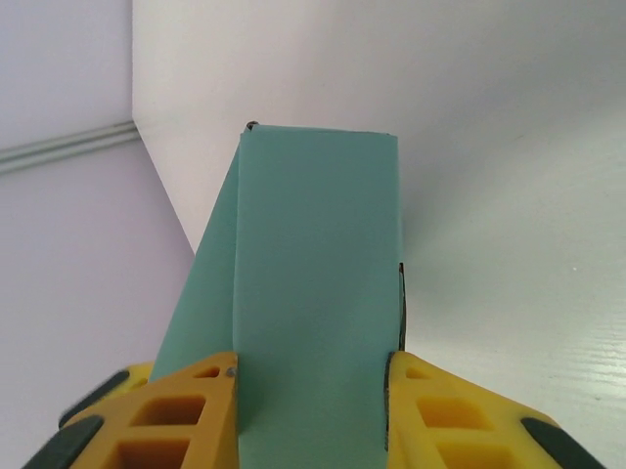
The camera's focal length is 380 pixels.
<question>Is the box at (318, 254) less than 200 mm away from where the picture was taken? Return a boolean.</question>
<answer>true</answer>
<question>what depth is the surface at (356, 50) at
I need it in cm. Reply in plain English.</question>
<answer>In camera coordinates, the surface at (356, 50) has a depth of 18.5 cm.</answer>
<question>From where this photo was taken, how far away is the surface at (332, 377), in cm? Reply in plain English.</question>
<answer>From the viewpoint of this photo, the surface at (332, 377) is 8.3 cm away.</answer>
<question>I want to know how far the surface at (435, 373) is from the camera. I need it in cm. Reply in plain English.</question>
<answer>The surface at (435, 373) is at a depth of 7.7 cm.</answer>
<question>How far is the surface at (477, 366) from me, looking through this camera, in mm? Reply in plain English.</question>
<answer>The depth of the surface at (477, 366) is 196 mm.</answer>
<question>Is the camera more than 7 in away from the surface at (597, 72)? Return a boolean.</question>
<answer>false</answer>
